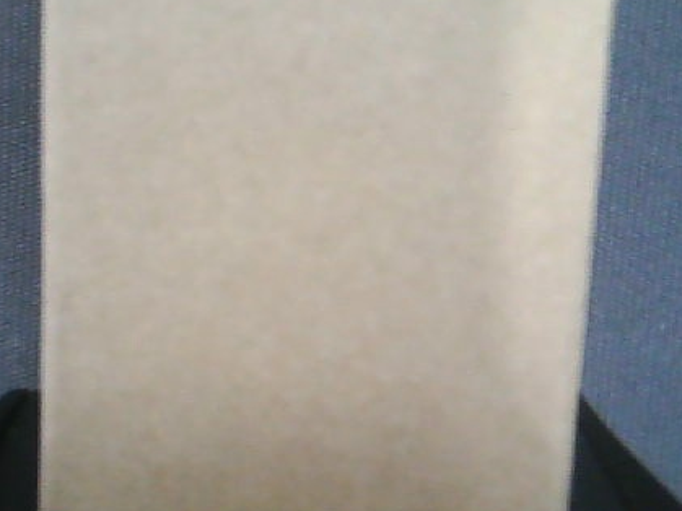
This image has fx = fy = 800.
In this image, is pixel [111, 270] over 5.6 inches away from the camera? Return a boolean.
False

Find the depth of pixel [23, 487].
Somewhere near 3.4 inches.

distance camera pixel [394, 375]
Estimated at 3.0 inches.

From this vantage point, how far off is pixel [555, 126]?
I'd say 2.9 inches.

